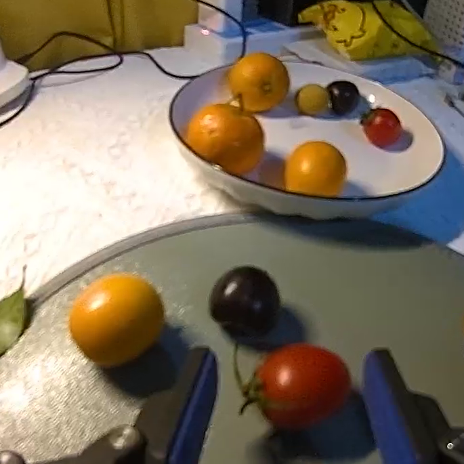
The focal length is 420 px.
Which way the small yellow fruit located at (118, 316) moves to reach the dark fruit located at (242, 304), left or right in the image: right.
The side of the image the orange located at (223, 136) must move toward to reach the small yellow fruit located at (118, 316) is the left.
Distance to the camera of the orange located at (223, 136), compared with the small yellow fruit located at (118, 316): farther.
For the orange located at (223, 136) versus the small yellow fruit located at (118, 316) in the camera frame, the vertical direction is up.
